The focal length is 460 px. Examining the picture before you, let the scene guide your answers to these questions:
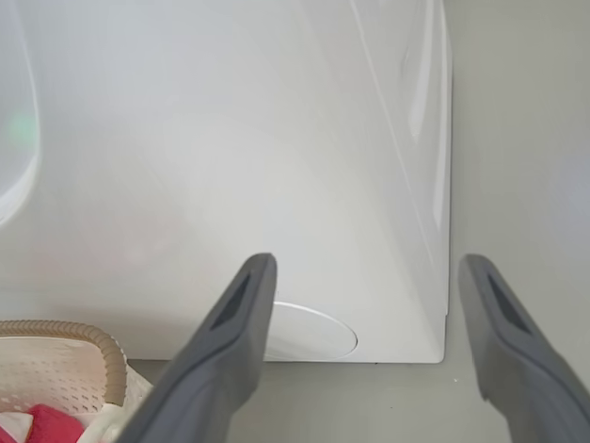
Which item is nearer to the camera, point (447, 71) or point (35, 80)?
point (35, 80)

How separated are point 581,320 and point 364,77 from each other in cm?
26.3

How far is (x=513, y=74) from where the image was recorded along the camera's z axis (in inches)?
19.40

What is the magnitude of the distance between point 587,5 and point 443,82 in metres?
0.260

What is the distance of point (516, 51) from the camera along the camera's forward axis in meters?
0.513

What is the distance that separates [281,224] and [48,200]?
115 mm

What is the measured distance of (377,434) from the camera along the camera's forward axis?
32.7cm

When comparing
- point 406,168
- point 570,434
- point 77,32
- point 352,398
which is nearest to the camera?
point 570,434

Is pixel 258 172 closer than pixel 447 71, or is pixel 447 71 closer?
pixel 258 172

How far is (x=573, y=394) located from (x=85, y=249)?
0.254 metres

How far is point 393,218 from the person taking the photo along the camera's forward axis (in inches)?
8.15

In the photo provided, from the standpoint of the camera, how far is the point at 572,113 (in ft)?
1.409

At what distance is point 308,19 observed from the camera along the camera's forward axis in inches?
5.18

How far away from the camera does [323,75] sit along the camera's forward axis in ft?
0.471

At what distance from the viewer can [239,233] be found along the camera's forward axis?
22.2cm

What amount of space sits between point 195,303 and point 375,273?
125 millimetres

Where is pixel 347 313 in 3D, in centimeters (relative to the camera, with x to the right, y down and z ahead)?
(3.1, 5.3, 27.0)

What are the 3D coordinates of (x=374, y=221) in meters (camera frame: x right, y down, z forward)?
(0.034, 0.000, 0.195)

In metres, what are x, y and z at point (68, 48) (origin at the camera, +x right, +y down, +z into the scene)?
(-0.073, -0.056, 0.154)

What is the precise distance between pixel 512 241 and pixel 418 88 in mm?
174

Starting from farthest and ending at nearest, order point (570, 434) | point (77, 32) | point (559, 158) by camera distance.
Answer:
point (559, 158)
point (77, 32)
point (570, 434)

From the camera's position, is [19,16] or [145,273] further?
[145,273]

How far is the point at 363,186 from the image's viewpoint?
0.596ft
